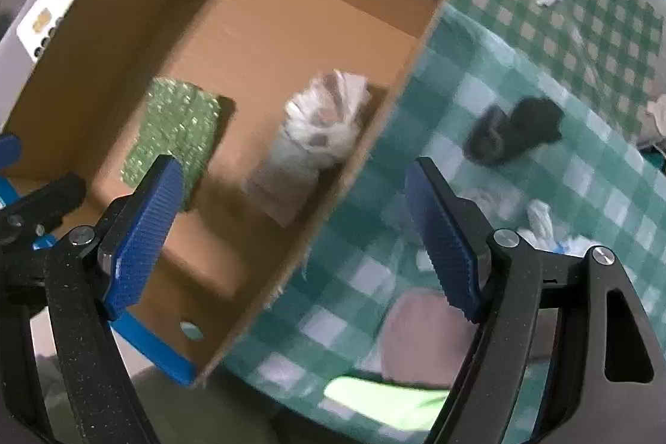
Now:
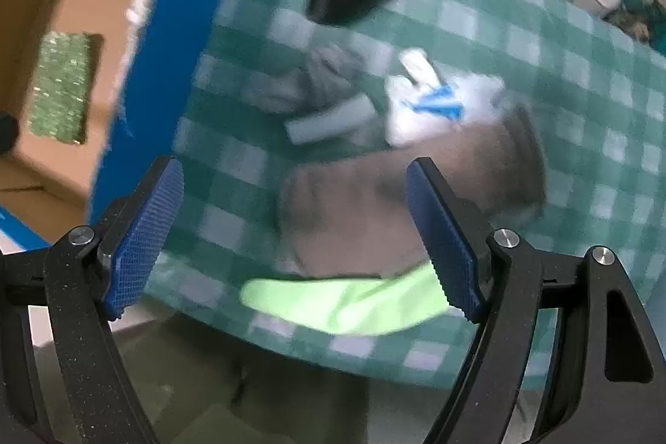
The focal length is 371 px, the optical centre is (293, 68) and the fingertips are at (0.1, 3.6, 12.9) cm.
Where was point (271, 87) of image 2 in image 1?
[409, 210]
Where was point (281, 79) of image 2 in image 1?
[419, 205]
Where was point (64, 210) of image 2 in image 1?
[171, 294]
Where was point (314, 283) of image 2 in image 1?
[394, 387]
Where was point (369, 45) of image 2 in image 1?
[506, 188]
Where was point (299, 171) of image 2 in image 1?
[416, 295]
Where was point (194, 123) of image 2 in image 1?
[326, 226]
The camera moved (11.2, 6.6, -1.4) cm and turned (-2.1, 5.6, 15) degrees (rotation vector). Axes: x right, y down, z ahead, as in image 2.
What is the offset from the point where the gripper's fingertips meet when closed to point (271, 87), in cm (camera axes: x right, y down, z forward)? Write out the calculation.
Same point in image 1: (409, 210)
Lens distortion: too large to triangulate
Depth by eye ≈ 28.4 cm
Right of the camera = (x - centre x) * depth / focal length = (271 - 293) * 28.4 / 371 = -1.7 cm
Down from the camera = (y - centre y) * depth / focal length = (87 - 68) * 28.4 / 371 = 1.5 cm
From the fingertips = (right, down, depth) - fingertips = (-1.7, 1.5, 28.4) - (0.1, 3.6, 12.9) = (-1.8, -2.1, 15.5) cm
Would closing now pinch that exact spot? no
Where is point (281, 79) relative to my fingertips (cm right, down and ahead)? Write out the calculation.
Same point in image 1: (419, 205)
Lens distortion: too large to triangulate
Depth by eye ≈ 28.6 cm
Right of the camera = (x - centre x) * depth / focal length = (281 - 293) * 28.6 / 371 = -0.9 cm
Down from the camera = (y - centre y) * depth / focal length = (79 - 68) * 28.6 / 371 = 0.8 cm
From the fingertips = (right, down, depth) - fingertips = (-0.9, 0.8, 28.6) - (0.1, 3.6, 12.9) = (-1.0, -2.8, 15.7) cm
Would closing now pinch that exact spot? no
